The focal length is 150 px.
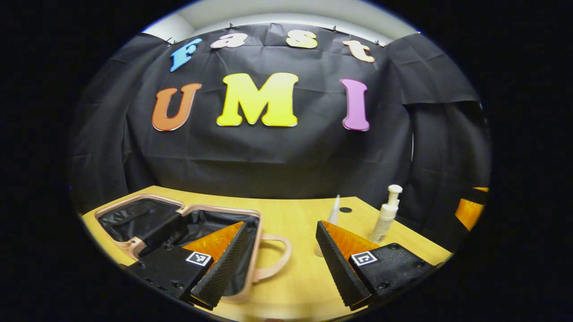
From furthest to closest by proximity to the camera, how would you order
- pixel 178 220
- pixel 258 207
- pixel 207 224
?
1. pixel 258 207
2. pixel 207 224
3. pixel 178 220

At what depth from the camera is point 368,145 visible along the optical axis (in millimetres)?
584

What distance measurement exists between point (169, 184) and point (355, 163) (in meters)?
0.92

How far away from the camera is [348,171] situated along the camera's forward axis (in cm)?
59.8

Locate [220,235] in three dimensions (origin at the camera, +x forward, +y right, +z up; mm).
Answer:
(96, -54, -70)

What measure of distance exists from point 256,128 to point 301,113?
19.7cm

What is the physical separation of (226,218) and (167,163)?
488 mm

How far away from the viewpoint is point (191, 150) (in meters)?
0.53

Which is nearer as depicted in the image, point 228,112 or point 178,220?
point 178,220

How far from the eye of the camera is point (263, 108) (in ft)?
1.76

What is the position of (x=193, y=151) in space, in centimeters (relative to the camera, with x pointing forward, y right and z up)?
(53.3, -40.7, 5.8)

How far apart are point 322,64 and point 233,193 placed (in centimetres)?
84.3

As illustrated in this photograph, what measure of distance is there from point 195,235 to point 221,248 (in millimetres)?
294

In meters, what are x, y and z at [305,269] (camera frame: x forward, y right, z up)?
(0.201, 0.038, -0.238)

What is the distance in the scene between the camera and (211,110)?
524 mm

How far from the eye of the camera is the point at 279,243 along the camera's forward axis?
0.29 meters

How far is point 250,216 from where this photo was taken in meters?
0.34

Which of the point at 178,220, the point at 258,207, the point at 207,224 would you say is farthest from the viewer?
the point at 258,207

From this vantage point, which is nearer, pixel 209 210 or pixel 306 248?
pixel 306 248

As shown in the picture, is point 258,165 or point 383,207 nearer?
point 383,207

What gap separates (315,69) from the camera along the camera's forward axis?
0.54m

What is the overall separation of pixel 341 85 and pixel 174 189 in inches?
39.84

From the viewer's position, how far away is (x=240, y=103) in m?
0.53
